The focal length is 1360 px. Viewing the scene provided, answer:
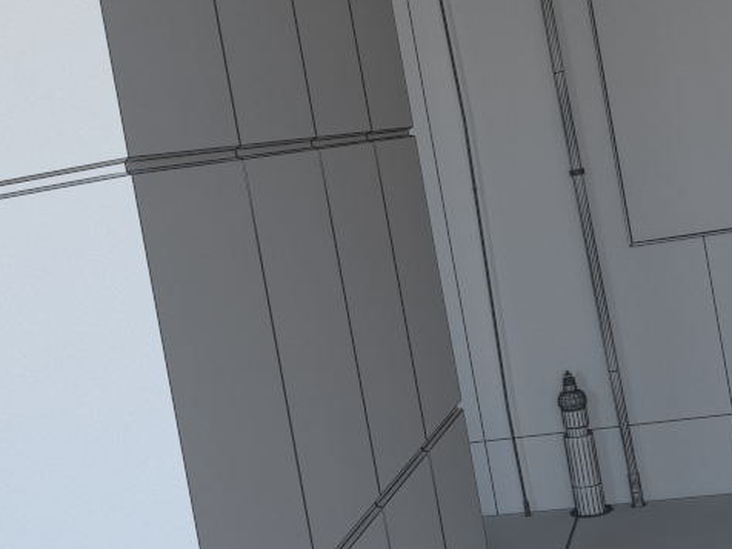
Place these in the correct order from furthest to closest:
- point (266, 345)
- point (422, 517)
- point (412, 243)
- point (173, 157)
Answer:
point (412, 243)
point (422, 517)
point (266, 345)
point (173, 157)

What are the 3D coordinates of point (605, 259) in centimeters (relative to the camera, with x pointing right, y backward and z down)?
(95, -550, -6)

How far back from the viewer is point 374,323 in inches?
129

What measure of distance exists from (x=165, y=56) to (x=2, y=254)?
428 millimetres

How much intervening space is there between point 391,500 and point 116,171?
4.49 ft

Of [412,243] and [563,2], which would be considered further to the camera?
[563,2]

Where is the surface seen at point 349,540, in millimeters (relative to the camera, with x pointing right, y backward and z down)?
(-35, -2869, 552)

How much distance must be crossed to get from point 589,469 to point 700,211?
1107mm

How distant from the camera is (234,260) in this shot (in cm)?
243

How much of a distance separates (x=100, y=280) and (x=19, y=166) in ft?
0.73

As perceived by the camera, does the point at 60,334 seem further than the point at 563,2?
No

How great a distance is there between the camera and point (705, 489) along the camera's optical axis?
5.52 m

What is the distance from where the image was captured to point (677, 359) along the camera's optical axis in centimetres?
548

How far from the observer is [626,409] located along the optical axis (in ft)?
18.2

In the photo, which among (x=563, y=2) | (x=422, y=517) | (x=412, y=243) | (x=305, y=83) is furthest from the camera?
(x=563, y=2)

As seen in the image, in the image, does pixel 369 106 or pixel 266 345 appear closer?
pixel 266 345

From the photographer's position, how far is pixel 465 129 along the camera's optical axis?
18.1 ft

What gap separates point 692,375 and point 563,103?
1.19 m

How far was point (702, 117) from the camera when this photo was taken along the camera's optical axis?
5.33m

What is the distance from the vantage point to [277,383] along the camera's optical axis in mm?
2551

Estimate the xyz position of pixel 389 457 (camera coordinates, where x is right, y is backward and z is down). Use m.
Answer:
(0.05, -3.23, 0.43)

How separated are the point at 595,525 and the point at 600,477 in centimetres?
24

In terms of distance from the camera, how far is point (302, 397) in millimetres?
2675
